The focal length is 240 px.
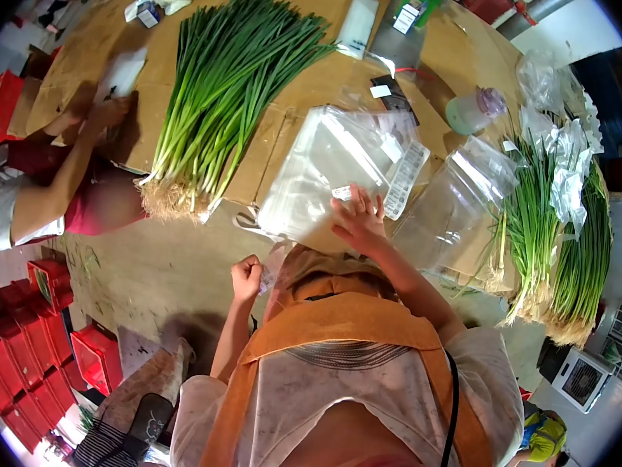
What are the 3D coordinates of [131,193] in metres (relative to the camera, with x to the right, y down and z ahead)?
(-0.524, -0.115, 0.551)

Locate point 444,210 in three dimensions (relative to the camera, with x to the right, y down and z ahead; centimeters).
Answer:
(35.8, -6.0, 57.0)

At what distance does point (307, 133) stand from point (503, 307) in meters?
0.883

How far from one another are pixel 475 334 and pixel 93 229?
111.9 centimetres

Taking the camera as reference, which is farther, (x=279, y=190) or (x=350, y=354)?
(x=279, y=190)

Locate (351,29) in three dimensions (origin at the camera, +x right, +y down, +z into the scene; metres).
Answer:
(0.113, -0.558, 0.476)

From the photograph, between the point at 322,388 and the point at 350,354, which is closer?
the point at 322,388

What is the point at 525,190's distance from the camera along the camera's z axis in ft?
1.808

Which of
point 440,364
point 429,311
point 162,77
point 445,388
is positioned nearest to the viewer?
point 445,388

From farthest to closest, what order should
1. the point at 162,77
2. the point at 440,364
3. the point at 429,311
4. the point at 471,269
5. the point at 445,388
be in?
the point at 471,269 > the point at 162,77 > the point at 429,311 > the point at 440,364 > the point at 445,388

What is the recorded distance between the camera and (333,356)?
0.750 feet

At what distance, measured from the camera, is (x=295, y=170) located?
1.691 feet

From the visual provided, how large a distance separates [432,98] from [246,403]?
74.7cm

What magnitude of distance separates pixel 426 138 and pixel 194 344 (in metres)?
1.811

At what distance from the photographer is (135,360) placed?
1547 millimetres

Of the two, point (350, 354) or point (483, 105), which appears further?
point (483, 105)

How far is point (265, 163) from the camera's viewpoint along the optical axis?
0.536 meters

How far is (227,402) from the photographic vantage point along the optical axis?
192 mm

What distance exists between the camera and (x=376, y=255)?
481 millimetres

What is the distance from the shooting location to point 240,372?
0.747ft

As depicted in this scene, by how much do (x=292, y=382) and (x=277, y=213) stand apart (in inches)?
14.85

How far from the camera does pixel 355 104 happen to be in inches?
20.26

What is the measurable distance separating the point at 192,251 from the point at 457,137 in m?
1.493
